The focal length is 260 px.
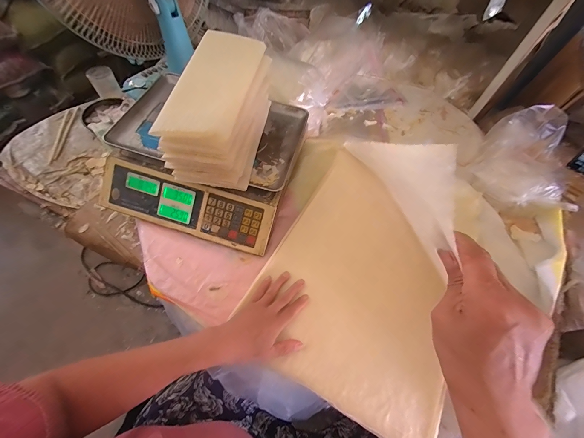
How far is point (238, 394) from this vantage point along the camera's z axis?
46.0cm

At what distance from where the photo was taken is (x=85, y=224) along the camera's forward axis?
56.8 centimetres

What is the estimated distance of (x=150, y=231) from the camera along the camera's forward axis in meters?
0.49

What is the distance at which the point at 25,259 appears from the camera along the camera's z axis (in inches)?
40.20

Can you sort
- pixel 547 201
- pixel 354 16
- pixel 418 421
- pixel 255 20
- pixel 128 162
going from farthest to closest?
pixel 354 16 → pixel 255 20 → pixel 547 201 → pixel 128 162 → pixel 418 421

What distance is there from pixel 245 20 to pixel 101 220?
0.63 m

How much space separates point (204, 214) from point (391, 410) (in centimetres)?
43.3

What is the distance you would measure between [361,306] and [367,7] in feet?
2.93

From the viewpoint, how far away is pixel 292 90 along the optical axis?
0.60 m

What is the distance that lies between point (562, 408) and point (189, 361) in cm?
50.3

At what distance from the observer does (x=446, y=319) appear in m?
0.19

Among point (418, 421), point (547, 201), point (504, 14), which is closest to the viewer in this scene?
point (418, 421)

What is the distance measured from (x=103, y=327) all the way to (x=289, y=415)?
803 mm

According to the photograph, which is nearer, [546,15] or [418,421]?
[418,421]

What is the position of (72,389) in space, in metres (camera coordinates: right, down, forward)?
(-0.240, 0.186, 0.282)

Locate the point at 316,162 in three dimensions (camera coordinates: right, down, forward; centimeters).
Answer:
(5.9, -13.5, 62.1)

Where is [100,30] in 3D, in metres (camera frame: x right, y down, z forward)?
(-0.458, -0.451, 0.618)

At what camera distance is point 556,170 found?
60.7 centimetres

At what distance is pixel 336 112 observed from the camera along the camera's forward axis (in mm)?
726

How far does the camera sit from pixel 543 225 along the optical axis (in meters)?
0.55

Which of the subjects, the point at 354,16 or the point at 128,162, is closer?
the point at 128,162

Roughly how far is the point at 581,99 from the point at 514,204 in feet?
1.27

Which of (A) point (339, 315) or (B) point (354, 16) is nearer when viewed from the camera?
(A) point (339, 315)
